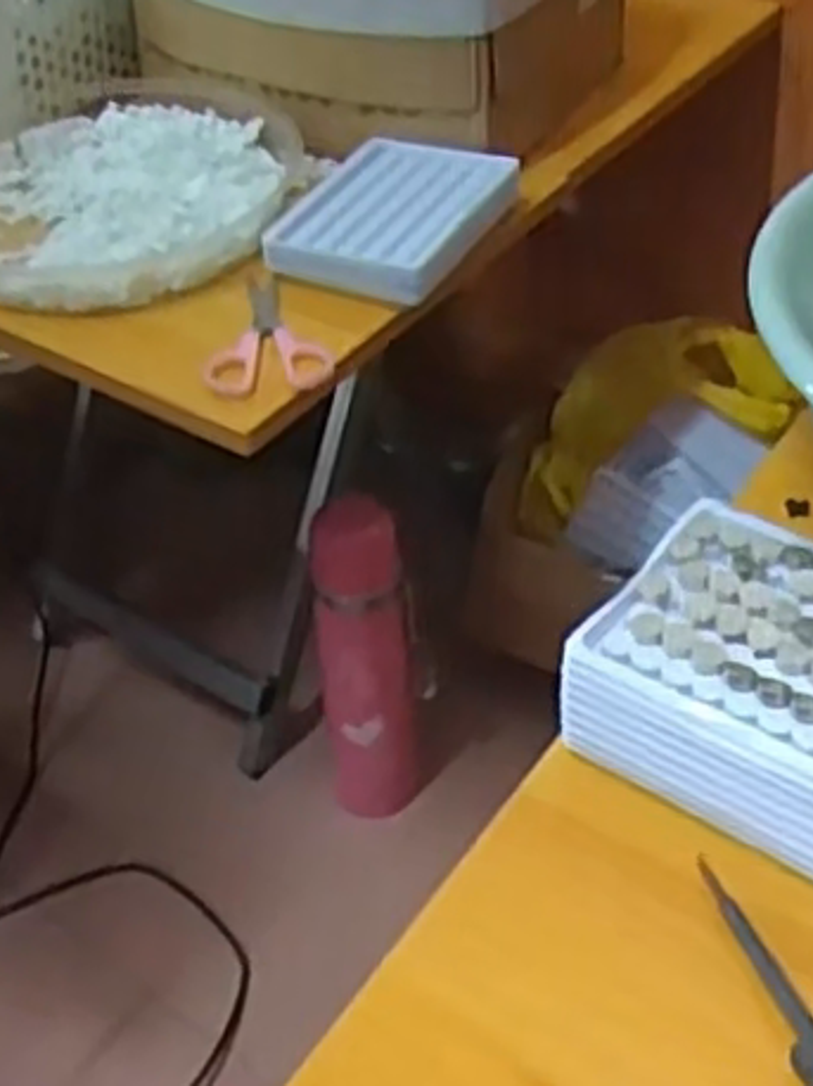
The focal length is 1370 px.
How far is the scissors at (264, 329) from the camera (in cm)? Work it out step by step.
Edge pixels: (204, 369), (335, 369)
Real size parallel to the image plane ≈ 6.9 cm
Size in pixels = 335 − 204 = 131 px
Distance = focal length × real size / size in pixels = 1370 × 6.9 / 131 = 72.2 cm
